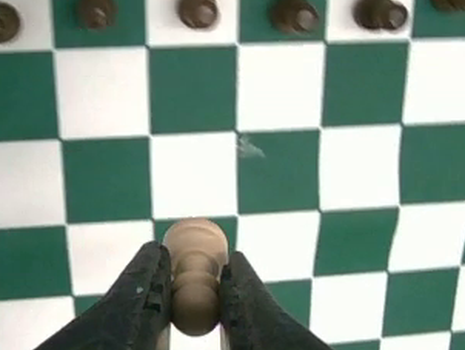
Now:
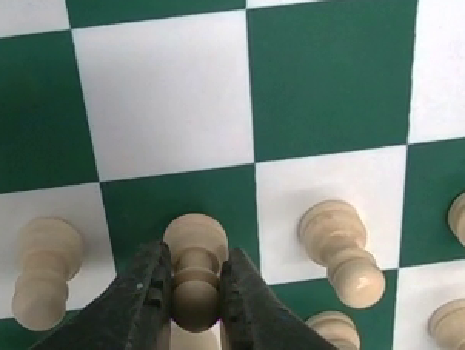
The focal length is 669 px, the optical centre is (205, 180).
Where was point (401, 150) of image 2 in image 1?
[447, 334]
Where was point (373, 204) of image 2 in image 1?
out of view
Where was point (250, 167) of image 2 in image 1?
[378, 340]
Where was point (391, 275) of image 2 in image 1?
out of view
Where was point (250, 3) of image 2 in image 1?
[389, 270]
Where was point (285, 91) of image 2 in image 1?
[399, 307]
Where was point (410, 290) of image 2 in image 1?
out of view
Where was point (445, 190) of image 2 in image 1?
out of view
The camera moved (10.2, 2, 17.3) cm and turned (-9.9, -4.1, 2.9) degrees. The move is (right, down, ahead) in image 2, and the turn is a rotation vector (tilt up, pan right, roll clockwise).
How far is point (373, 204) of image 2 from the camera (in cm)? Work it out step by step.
Same point in image 1: out of view, so can't triangulate
Depth ≈ 16.7 cm
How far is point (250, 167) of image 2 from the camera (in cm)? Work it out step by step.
Same point in image 1: (378, 340)
Lens distortion: small
Corrected for the turn = (378, 340) rotated by (9.9, 4.1, -2.9) degrees = (430, 214)
Parallax in x = 430 − 250 = 180 px
Pixels from centre = 430 − 205 = 225 px
Depth = (focal length × move right − pixels from centre × move ahead) / parallax = (669 × 10.2 − 225 × 17.3) / 180 = (6823.8 − 3892.5) / 180 = 2931.3 / 180 = 16.3 cm
